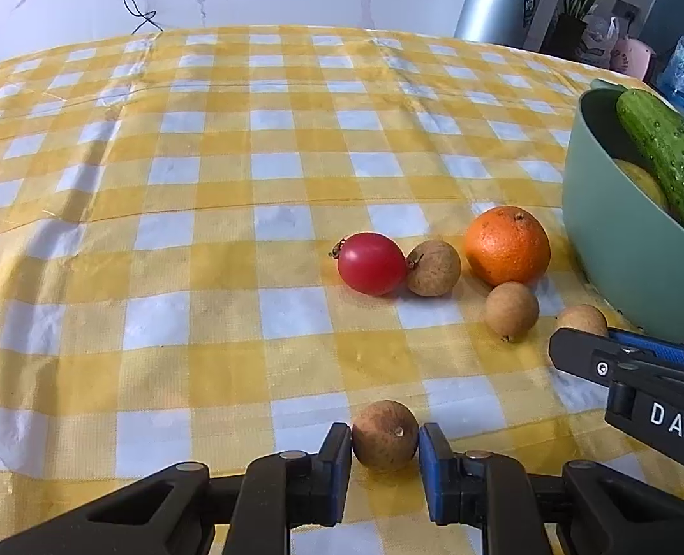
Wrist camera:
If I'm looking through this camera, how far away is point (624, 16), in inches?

73

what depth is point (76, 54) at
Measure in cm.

39

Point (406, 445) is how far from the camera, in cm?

15

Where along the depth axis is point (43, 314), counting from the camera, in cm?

19

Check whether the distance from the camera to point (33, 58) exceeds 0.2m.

Yes.

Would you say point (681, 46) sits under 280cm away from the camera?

Yes.

